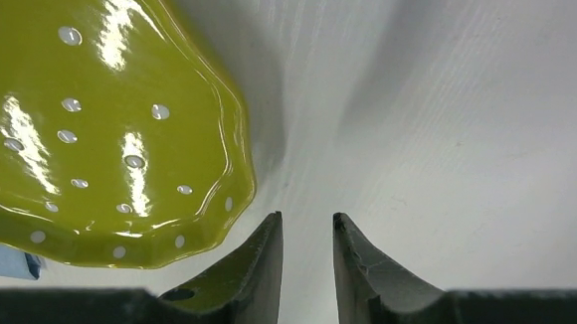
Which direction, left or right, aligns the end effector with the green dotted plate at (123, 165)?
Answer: left
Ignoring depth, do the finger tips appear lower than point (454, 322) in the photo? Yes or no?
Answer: no
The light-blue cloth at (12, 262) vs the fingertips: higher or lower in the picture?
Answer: lower
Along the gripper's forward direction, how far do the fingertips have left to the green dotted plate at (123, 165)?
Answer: around 45 millimeters
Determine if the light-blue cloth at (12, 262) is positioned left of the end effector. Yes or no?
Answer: yes
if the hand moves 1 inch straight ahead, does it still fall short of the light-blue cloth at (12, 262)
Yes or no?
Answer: yes
